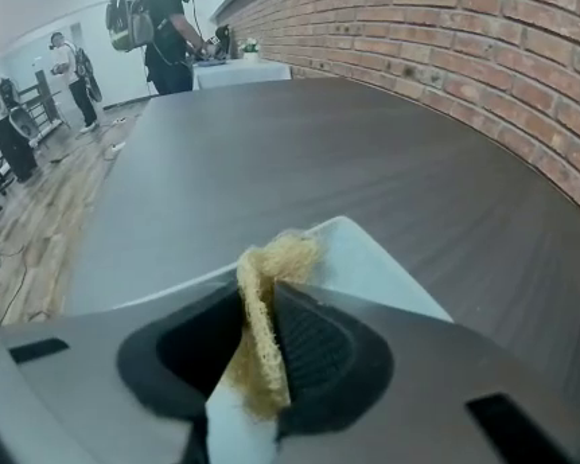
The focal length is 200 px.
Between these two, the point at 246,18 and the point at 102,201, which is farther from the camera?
the point at 246,18

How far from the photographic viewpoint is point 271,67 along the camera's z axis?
38.48 inches

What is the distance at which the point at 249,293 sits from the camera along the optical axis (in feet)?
0.355

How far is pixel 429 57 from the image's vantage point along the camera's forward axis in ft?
1.305

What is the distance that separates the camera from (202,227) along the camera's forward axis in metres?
0.181

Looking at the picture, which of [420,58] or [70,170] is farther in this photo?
[70,170]

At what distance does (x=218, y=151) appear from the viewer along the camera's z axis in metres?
0.270

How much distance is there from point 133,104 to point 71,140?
62.15 inches

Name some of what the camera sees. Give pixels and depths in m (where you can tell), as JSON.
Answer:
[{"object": "brick wall", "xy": [526, 46]}, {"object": "scrubber", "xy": [263, 335], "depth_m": 0.108}]

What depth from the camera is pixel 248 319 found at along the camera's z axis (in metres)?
0.110

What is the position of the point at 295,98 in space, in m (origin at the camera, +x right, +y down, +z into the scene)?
(0.024, -0.341, 0.453)

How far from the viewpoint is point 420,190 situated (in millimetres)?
236

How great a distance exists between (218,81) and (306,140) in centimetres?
104.3

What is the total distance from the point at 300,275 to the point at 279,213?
3.28 inches

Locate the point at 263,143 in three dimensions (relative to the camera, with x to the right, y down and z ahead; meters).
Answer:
(-0.040, -0.136, 0.289)

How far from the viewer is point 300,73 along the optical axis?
95.5 centimetres

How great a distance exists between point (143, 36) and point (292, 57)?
37.77 inches

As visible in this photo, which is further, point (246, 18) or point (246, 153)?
point (246, 18)
